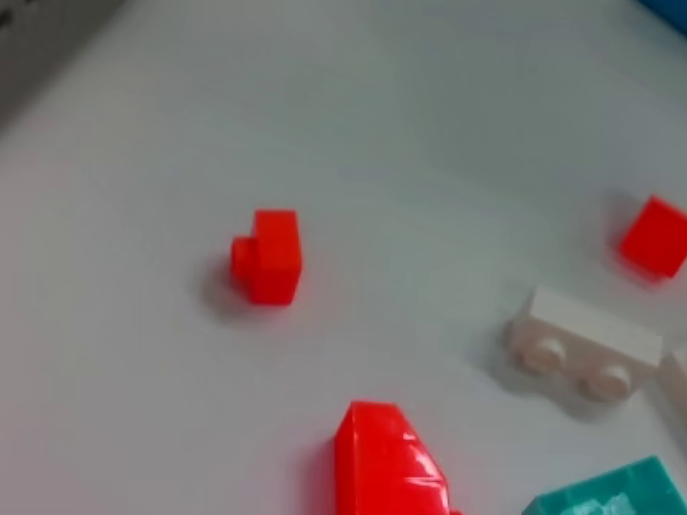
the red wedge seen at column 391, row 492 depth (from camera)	19.0 centimeters.
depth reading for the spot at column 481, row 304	23.9 centimeters.
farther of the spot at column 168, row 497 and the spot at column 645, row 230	The spot at column 645, row 230.
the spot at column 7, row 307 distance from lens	21.2 centimeters.
